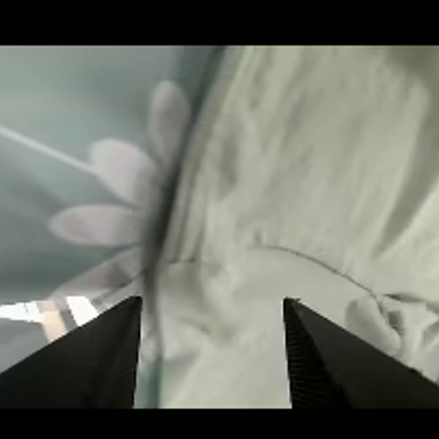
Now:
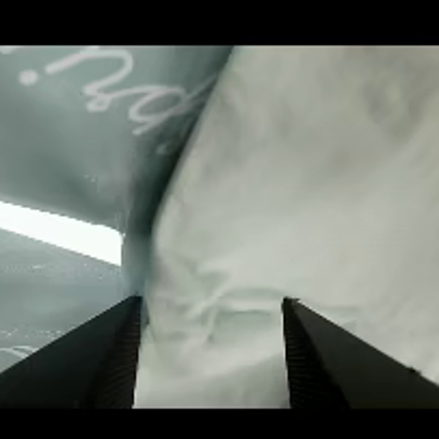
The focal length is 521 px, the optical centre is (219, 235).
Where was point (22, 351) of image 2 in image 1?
out of view
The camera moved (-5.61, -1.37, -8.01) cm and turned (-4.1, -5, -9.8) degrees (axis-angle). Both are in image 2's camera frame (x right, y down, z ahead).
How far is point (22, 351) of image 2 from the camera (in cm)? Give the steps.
Match in image 1: out of view, so can't triangulate
Depth: about 20.2 cm
